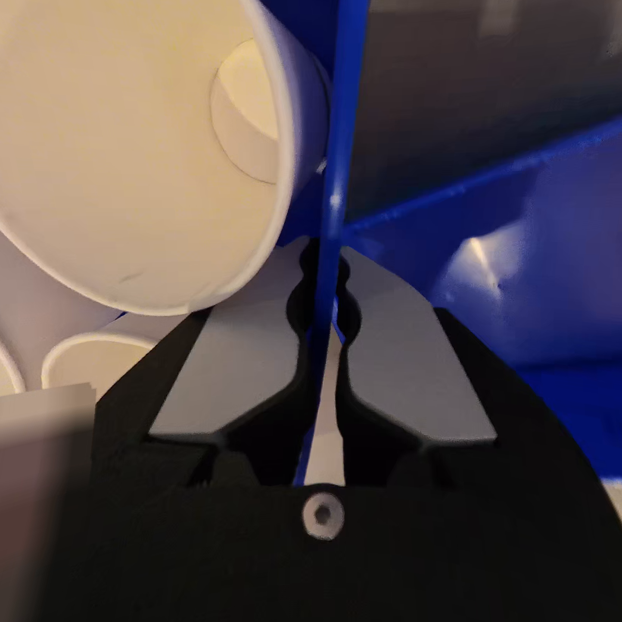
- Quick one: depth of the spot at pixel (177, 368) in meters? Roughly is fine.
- 0.08 meters.
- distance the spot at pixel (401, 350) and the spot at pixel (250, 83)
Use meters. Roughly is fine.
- Straight line: 0.13 meters.
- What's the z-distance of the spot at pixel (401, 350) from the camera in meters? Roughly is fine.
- Roughly 0.08 meters.
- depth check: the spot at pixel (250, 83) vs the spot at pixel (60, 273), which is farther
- I'd go with the spot at pixel (250, 83).
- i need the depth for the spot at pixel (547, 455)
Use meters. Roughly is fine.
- The spot at pixel (547, 455) sits about 0.06 meters away.
